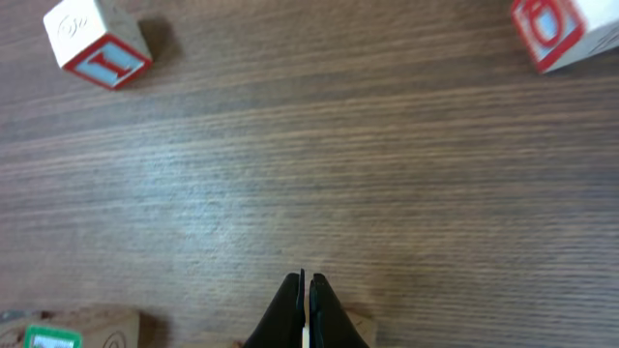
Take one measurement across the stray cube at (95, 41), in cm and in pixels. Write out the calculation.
True size ~ 4.1 cm
Edge pixels: (56, 59), (137, 24)
Size in pixels = sqrt((137 - 56)**2 + (59 - 24)**2) = 88 px
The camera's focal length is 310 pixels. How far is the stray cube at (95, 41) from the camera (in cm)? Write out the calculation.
Depth = focal length * true size / size in pixels = 310 * 4.1 / 88 = 14.4 cm
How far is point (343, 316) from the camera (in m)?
0.066
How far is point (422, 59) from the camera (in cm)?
13.0
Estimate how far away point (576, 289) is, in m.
0.107
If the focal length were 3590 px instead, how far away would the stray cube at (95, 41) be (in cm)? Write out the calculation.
Depth = focal length * true size / size in pixels = 3590 * 4.1 / 88 = 167.3 cm
